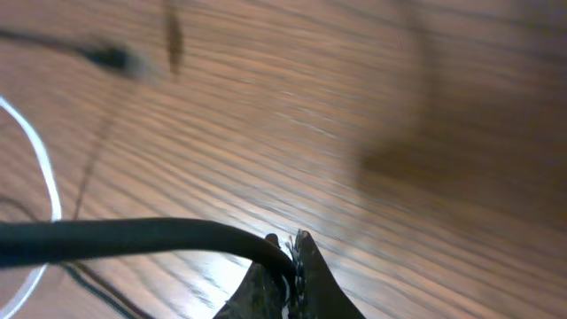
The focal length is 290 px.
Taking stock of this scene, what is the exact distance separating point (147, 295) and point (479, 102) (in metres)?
0.211

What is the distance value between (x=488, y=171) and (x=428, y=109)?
0.038 meters

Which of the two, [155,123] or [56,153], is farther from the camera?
[56,153]

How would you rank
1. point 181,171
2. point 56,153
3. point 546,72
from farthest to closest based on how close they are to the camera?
point 56,153 → point 181,171 → point 546,72

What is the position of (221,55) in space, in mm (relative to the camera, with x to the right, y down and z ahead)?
(-35, -60, 169)

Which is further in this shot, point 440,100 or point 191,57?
point 191,57

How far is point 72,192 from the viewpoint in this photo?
0.655 feet

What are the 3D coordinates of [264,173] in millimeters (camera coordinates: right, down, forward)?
(-9, 8, 158)

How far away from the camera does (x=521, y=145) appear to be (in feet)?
0.406

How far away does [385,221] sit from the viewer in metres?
0.139

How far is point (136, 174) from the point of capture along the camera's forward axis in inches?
7.23

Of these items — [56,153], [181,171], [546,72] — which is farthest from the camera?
[56,153]

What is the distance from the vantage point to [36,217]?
0.209 meters

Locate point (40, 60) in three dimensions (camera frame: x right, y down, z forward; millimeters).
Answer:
(-181, -73, 214)

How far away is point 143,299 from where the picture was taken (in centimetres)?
17.9

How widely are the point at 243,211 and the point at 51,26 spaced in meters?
0.203

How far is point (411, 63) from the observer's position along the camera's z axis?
0.454ft

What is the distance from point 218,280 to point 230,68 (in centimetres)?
12.2

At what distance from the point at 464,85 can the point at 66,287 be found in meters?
0.272

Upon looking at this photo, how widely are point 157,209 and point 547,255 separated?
19.7 centimetres

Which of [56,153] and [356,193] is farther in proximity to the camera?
[56,153]

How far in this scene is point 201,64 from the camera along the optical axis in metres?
0.173

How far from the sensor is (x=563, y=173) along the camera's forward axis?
0.119 meters
